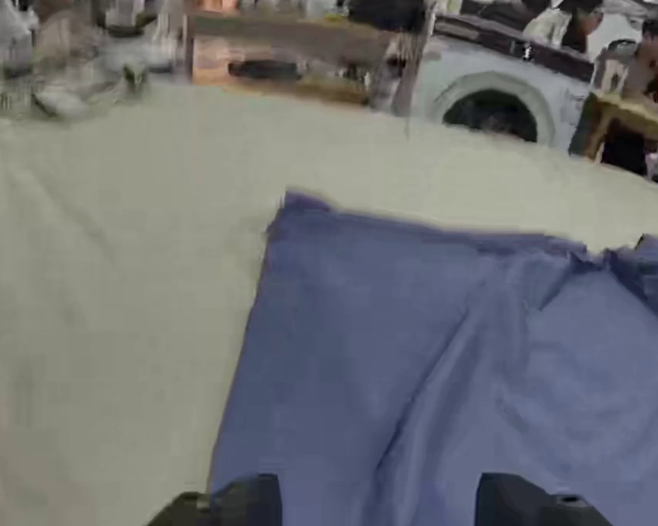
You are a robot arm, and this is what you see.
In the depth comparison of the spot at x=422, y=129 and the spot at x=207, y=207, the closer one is the spot at x=207, y=207.
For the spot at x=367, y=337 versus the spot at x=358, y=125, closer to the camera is the spot at x=367, y=337.
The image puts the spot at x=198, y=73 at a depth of seventy-one inches.
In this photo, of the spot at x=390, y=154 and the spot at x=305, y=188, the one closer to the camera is the spot at x=305, y=188.
